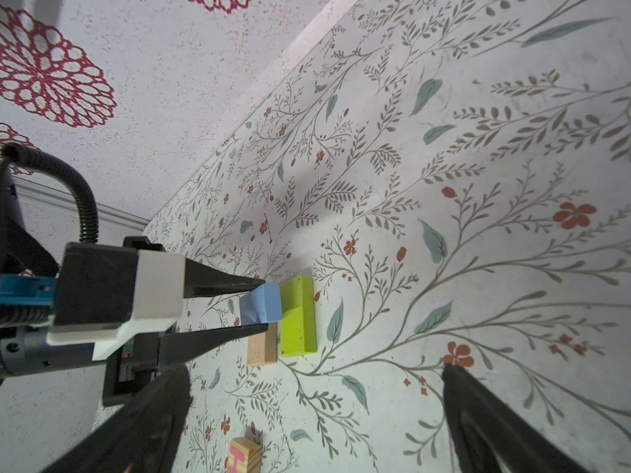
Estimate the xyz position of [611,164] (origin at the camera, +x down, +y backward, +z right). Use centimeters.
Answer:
(-3.3, -12.6, 14.4)

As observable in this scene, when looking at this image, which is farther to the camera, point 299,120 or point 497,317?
point 299,120

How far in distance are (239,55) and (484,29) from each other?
37.0cm

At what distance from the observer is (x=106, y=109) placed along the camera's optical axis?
0.509 meters

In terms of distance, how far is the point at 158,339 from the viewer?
17.5cm

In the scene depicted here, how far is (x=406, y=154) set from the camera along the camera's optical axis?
211mm

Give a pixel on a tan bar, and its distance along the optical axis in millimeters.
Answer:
[262, 348], 247 millimeters

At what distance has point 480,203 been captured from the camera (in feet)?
0.536

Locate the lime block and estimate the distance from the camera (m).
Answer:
[299, 317], 0.225 m

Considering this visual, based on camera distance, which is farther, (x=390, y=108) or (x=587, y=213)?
(x=390, y=108)

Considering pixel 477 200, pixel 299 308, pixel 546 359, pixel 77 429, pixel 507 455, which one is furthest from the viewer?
pixel 77 429

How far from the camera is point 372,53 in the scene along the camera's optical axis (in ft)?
0.910

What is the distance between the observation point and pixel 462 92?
191 millimetres

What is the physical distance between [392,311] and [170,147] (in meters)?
0.610

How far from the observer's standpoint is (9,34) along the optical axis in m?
0.391

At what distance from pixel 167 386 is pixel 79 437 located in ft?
2.797

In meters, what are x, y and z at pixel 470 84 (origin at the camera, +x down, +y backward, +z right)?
(-0.104, -0.189, 0.113)

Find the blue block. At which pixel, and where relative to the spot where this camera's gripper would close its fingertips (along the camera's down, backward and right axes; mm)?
(262, 304), offset (3, -120, -42)

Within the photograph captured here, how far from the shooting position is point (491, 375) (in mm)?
138

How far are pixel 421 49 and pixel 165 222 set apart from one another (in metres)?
0.638
